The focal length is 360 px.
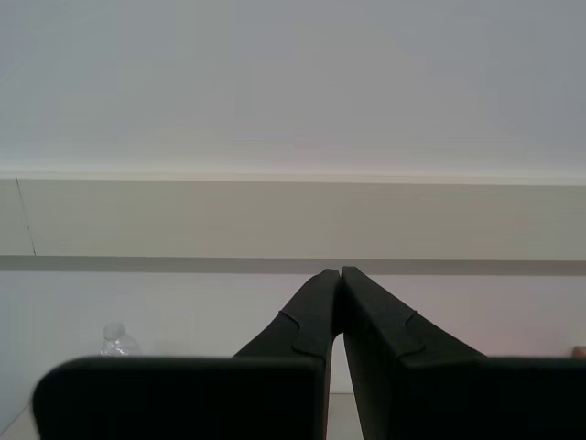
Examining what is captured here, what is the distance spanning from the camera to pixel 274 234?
17.62 inches

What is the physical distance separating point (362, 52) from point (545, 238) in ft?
1.08

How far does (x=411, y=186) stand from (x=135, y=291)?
39.0 cm

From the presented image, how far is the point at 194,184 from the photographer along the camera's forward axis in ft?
1.39

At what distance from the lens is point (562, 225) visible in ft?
1.49

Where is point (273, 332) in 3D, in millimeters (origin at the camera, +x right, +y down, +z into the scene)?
(-5, 20, 65)

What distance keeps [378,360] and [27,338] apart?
68.0 centimetres

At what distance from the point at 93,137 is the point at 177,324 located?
10.65 inches

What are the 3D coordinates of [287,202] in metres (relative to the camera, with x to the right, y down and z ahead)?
(-0.015, -0.025, 0.432)

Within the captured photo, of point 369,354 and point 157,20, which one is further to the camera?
point 157,20

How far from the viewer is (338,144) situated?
42.7cm

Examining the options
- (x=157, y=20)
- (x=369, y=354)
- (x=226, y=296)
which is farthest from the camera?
(x=226, y=296)

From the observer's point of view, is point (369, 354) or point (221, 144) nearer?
point (369, 354)

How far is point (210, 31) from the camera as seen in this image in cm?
38.4

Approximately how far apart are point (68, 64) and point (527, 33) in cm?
50.6

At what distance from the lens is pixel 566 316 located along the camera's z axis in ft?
1.68

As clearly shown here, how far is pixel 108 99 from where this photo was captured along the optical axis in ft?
1.33

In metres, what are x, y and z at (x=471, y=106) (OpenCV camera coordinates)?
(0.198, -0.135, 0.414)

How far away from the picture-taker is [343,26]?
0.38 m

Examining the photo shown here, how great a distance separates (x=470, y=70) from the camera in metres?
0.40

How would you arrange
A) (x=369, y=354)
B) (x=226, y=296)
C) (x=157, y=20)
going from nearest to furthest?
(x=369, y=354) → (x=157, y=20) → (x=226, y=296)

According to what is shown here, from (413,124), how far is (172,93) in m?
0.28

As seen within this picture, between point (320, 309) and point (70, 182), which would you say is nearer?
point (320, 309)
